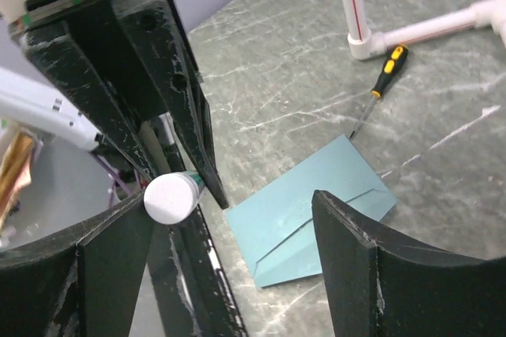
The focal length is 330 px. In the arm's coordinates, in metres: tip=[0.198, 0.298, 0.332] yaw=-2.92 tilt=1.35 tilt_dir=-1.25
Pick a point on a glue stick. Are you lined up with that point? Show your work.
Glue stick: pixel (175, 191)
Where the gripper would land if lowered vertically: (343, 274)
Error right in the picture ≈ -0.013 m
Error up in the picture ≈ -0.005 m (measured parallel to the ground, though from here the point appears above the landing spot)
Picture right, in the arm's axes = (cos(yaw), sin(yaw)) = (cos(-2.92), sin(-2.92)) = (-0.976, -0.220)
Picture up, in the arm's axes = (-sin(yaw), cos(yaw)) = (0.220, -0.976)
Move = error right * picture right + error up * picture up = -0.013 * (-0.976, -0.220) + (-0.005) * (0.220, -0.976) = (0.012, 0.008) m
Goal = tip + move = (0.198, 0.298) + (0.012, 0.008) = (0.210, 0.306) m
Length of the move = sqrt(0.012^2 + 0.008^2) = 0.014 m
Lined up (within 0.02 m)? 0.014 < 0.02, so yes
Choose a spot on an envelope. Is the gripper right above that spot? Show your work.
Envelope: pixel (269, 221)
Where the gripper would land if lowered vertically: (343, 274)
Error right in the picture ≈ -0.096 m
Error up in the picture ≈ 0.077 m
Picture right, in the arm's axes = (cos(yaw), sin(yaw)) = (cos(-2.92), sin(-2.92)) = (-0.976, -0.220)
Picture up, in the arm's axes = (-sin(yaw), cos(yaw)) = (0.220, -0.976)
Move = error right * picture right + error up * picture up = -0.096 * (-0.976, -0.220) + 0.077 * (0.220, -0.976) = (0.111, -0.054) m
Goal = tip + move = (0.198, 0.298) + (0.111, -0.054) = (0.309, 0.244) m
Length of the move = sqrt(0.111^2 + (-0.054)^2) = 0.123 m
Lined up (within 0.02 m)? 0.123 >= 0.02, so no
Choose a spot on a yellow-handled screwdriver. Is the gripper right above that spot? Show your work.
Yellow-handled screwdriver: pixel (396, 58)
Where the gripper would land if lowered vertically: (343, 274)
Error right in the picture ≈ 0.115 m
Error up in the picture ≈ 0.286 m
Picture right, in the arm's axes = (cos(yaw), sin(yaw)) = (cos(-2.92), sin(-2.92)) = (-0.976, -0.220)
Picture up, in the arm's axes = (-sin(yaw), cos(yaw)) = (0.220, -0.976)
Move = error right * picture right + error up * picture up = 0.115 * (-0.976, -0.220) + 0.286 * (0.220, -0.976) = (-0.049, -0.304) m
Goal = tip + move = (0.198, 0.298) + (-0.049, -0.304) = (0.149, -0.006) m
Length of the move = sqrt((-0.049)^2 + (-0.304)^2) = 0.308 m
Lined up (within 0.02 m)? 0.308 >= 0.02, so no
